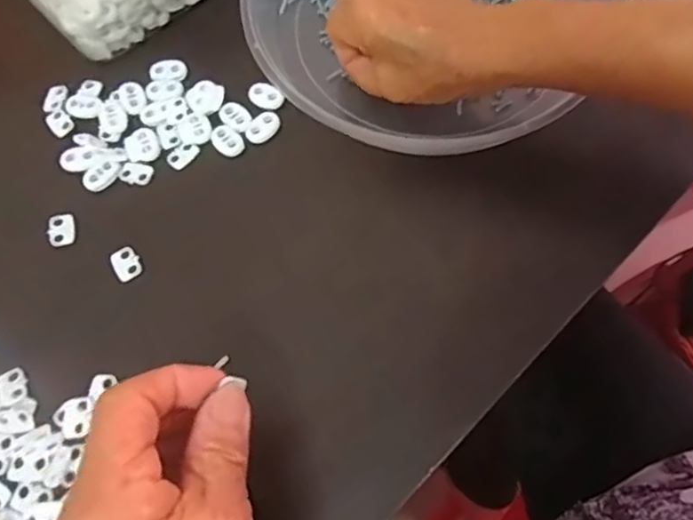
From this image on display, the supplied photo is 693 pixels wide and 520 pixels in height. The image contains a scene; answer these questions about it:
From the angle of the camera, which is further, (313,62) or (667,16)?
(313,62)

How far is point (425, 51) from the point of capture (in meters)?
0.303

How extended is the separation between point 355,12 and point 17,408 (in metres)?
0.259

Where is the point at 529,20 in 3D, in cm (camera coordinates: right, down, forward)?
(9.1, -11.9, 28.7)

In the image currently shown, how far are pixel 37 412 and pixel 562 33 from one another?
1.038 feet

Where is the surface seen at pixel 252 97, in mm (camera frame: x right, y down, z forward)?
(-58, -103, 385)

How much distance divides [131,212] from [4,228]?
2.72 inches

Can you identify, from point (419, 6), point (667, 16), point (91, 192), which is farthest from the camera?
point (91, 192)

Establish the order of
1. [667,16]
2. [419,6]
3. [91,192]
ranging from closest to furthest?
[667,16] → [419,6] → [91,192]

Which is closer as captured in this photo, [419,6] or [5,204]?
[419,6]

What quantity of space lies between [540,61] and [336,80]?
149 millimetres

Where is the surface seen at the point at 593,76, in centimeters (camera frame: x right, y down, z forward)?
(11.8, -8.8, 27.6)

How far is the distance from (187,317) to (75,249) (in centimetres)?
7.5

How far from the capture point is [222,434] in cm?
25.2

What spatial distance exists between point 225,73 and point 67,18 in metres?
0.094

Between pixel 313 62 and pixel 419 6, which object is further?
pixel 313 62

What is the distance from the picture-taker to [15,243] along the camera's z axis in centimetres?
36.3

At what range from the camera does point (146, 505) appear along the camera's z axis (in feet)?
0.701

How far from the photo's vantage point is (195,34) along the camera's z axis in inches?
16.20

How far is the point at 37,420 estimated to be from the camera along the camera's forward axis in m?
0.327

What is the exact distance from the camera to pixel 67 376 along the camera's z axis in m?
0.334

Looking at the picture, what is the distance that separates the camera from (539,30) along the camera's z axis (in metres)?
0.283

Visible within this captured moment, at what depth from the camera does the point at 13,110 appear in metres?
0.395
